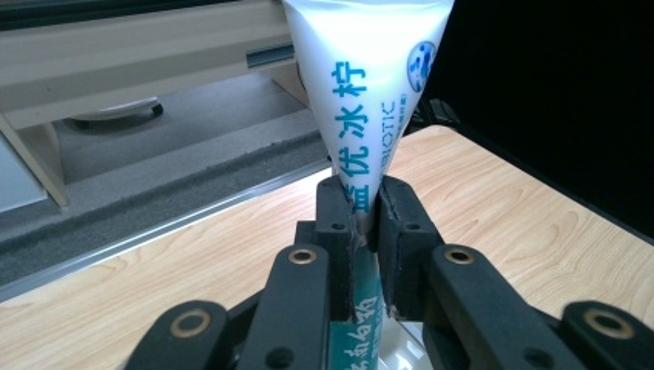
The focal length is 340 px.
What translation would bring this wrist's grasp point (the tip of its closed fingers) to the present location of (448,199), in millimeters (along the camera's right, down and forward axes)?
(145, 11, 315)

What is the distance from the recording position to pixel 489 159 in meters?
0.493

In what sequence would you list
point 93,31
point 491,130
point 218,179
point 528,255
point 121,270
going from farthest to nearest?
point 218,179 → point 491,130 → point 93,31 → point 528,255 → point 121,270

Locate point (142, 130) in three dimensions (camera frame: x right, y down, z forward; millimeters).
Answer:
(-868, -259, 1567)

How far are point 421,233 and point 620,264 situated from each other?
1.359 feet

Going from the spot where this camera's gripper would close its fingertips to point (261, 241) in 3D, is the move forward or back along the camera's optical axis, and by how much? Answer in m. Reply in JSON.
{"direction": "forward", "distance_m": 0.262}

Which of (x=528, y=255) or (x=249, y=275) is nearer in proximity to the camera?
(x=249, y=275)

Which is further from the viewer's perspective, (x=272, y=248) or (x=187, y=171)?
(x=187, y=171)

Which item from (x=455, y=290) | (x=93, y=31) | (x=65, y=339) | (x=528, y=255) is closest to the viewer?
(x=455, y=290)

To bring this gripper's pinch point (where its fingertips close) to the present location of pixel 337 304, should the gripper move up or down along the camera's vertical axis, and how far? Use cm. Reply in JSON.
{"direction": "down", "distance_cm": 2.1}

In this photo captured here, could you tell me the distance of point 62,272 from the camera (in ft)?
3.301

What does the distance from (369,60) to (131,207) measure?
133.6 centimetres

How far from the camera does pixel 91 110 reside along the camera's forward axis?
1101 mm

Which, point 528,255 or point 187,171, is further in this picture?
point 187,171

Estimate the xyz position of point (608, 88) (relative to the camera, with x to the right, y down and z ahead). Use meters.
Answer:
(0.691, -0.237, 0.816)

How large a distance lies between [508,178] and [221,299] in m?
0.400

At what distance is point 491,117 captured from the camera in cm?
116.6

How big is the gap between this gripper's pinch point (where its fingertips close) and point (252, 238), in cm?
28.5

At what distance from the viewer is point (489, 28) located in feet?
3.439

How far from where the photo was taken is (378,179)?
9.3 cm

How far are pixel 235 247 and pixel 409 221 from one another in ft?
1.038

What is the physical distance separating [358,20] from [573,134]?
110.0 centimetres

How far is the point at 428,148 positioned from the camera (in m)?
0.512

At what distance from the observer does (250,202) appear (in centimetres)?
42.0

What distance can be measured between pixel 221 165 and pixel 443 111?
3.086ft

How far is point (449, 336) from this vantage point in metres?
0.068

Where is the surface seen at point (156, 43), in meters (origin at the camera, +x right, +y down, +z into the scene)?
(-0.554, -0.459, 1.079)
